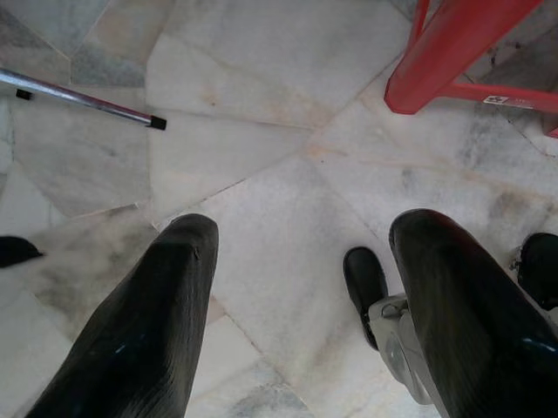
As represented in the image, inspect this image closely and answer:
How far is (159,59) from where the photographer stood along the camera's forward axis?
0.705 m

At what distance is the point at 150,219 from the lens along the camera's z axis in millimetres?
708

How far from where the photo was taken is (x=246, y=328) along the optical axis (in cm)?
68.7

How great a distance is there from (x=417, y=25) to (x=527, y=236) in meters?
0.422

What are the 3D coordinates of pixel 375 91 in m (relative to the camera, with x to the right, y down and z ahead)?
(0.169, -0.223, 0.664)

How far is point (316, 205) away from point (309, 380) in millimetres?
336

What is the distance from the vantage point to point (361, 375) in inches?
26.18

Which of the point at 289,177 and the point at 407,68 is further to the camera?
the point at 289,177

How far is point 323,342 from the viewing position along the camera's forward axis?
67.2 centimetres

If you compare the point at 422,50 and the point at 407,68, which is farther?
the point at 407,68

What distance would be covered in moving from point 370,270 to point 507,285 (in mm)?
586

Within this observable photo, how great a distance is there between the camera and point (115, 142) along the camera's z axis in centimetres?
71.3

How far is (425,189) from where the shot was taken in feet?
2.160

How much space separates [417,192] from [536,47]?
32.8cm

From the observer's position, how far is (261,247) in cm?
68.4

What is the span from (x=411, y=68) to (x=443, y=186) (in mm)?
234

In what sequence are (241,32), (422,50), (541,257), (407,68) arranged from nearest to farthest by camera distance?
(422,50), (407,68), (541,257), (241,32)

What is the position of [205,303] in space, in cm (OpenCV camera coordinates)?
(-2.1, 2.5, 9.4)

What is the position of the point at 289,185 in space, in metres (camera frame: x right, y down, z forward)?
(0.008, -0.048, 0.679)

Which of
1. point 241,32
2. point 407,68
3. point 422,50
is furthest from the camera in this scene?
point 241,32

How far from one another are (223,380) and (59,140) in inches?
23.23

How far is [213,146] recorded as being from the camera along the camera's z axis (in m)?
0.693
